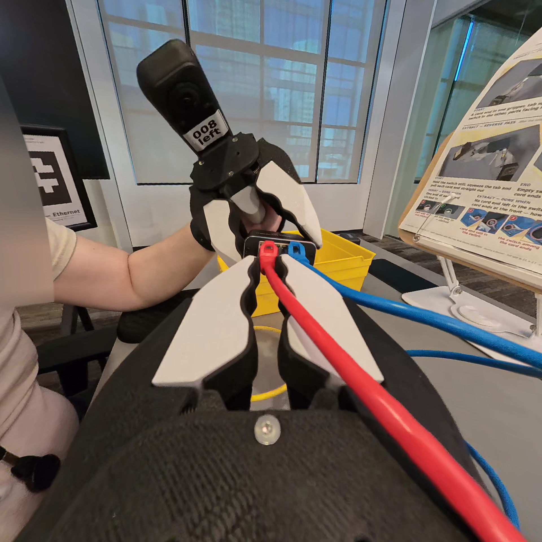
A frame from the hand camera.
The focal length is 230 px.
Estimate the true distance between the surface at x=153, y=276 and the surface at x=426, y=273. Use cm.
It's about 67 cm.
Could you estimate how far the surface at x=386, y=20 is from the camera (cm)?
265 cm from the camera.
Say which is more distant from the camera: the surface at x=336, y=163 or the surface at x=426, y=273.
The surface at x=336, y=163, it's more distant.
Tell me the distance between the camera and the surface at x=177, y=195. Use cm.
About 267 cm.
